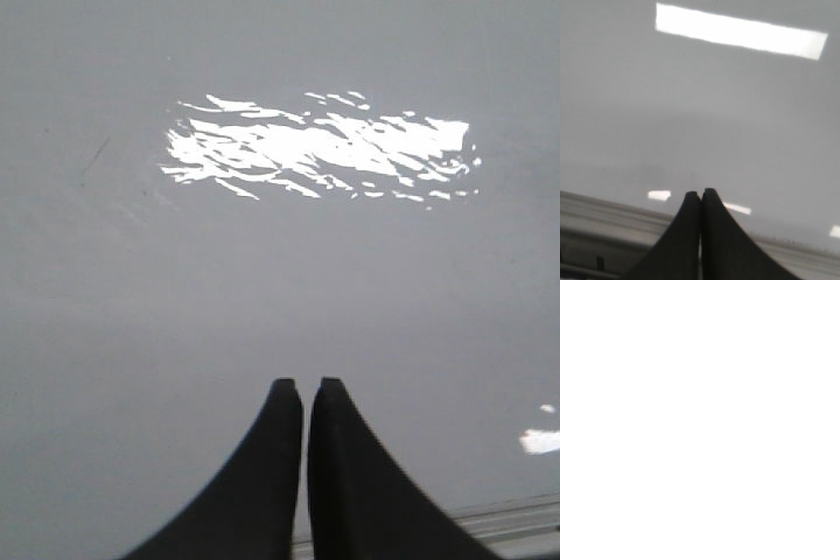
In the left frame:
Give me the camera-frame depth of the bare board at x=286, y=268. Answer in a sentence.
The bare board at x=286, y=268 has a depth from the camera of 20.5 centimetres.
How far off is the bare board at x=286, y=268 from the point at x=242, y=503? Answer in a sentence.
The point at x=242, y=503 and the bare board at x=286, y=268 sit about 13.6 centimetres from each other.
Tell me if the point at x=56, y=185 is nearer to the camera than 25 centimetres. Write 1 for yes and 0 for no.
1
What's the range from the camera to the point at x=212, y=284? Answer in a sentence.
The distance between the lens and the point at x=212, y=284 is 19.8 centimetres.
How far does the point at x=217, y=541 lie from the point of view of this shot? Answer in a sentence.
The range from the camera to the point at x=217, y=541 is 6.4 centimetres.
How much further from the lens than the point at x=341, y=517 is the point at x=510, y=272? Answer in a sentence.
The distance from the camera to the point at x=510, y=272 exceeds that to the point at x=341, y=517 by 15.4 centimetres.
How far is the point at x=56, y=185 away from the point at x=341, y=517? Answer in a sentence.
The direct distance between the point at x=56, y=185 and the point at x=341, y=517 works out to 15.9 centimetres.
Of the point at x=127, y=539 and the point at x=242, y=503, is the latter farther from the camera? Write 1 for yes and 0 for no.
0
